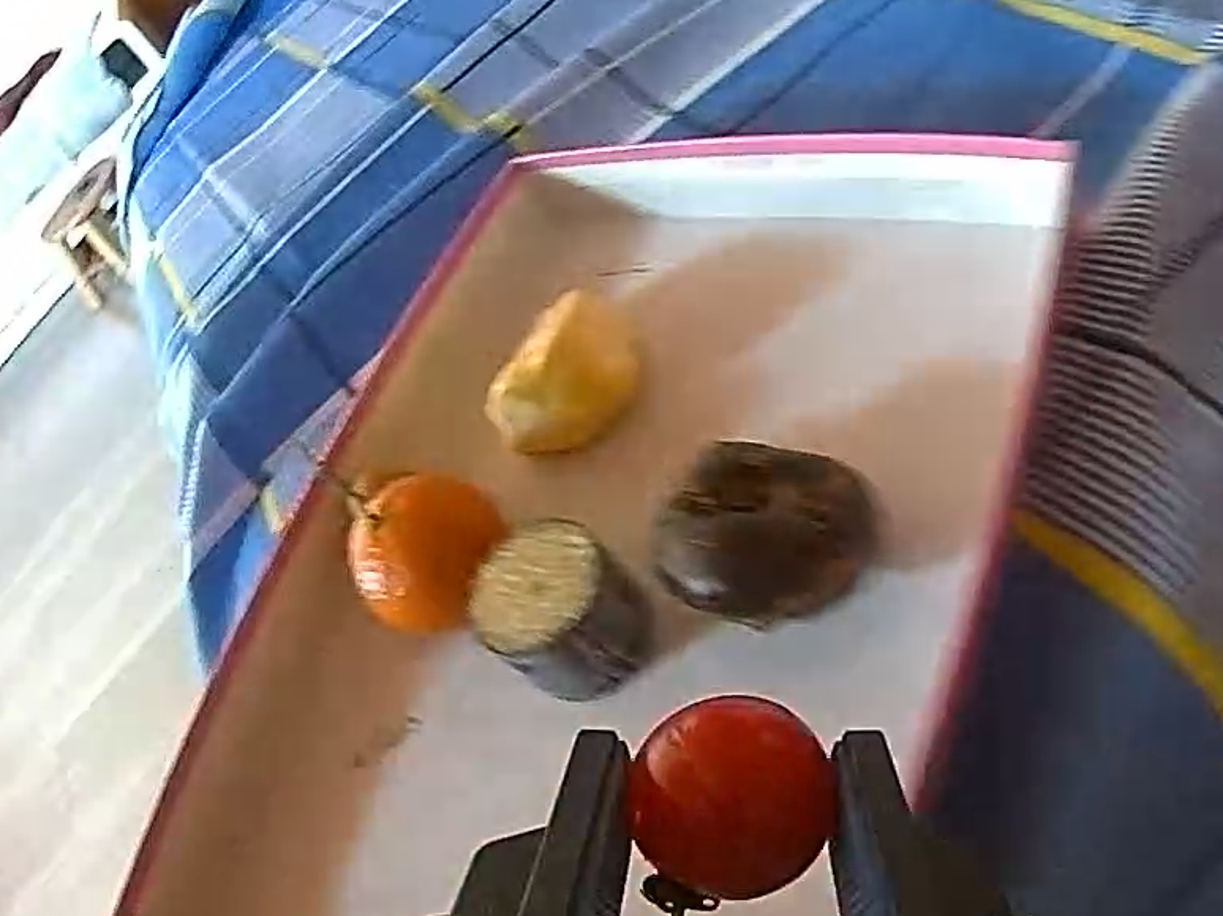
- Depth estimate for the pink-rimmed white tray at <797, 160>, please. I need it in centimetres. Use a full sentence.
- Along the camera's viewing axis, the pink-rimmed white tray at <797, 160> is 26.3 centimetres out.
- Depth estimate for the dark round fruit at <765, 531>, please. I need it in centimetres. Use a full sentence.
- Along the camera's viewing axis, the dark round fruit at <765, 531> is 19.4 centimetres out.
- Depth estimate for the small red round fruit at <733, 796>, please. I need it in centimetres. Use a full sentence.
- Along the camera's viewing axis, the small red round fruit at <733, 796> is 10.9 centimetres out.
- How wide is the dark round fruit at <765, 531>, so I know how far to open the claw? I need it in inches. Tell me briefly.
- The dark round fruit at <765, 531> is roughly 1.8 inches across.
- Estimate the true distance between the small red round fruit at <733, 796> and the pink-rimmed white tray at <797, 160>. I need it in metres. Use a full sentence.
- Taking depth into account, the small red round fruit at <733, 796> and the pink-rimmed white tray at <797, 160> are 0.203 metres apart.
